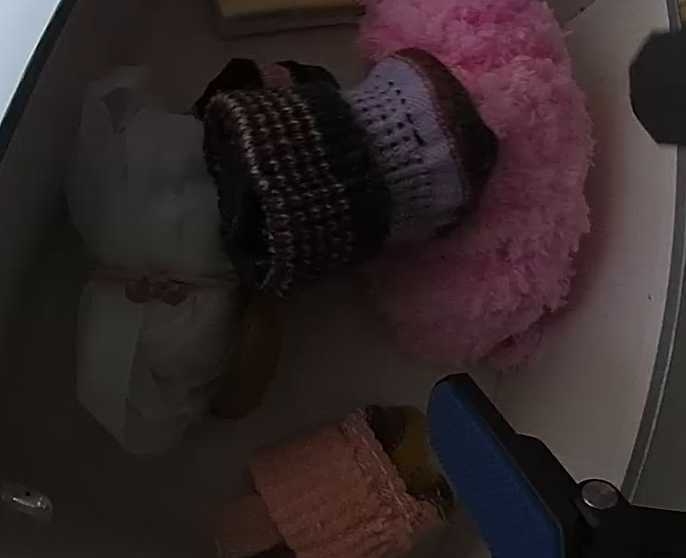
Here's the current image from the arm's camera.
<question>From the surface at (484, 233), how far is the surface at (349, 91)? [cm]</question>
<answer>Around 6.0 centimeters</answer>
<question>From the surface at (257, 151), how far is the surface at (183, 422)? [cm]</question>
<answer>Around 9.6 centimeters</answer>
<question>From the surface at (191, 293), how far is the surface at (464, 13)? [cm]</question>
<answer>Around 12.0 centimeters</answer>
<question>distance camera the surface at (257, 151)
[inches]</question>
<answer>Around 4.8 inches</answer>
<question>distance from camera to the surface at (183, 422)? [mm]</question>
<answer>Around 171 millimeters</answer>
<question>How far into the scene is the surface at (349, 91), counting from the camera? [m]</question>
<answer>Around 0.142 meters</answer>
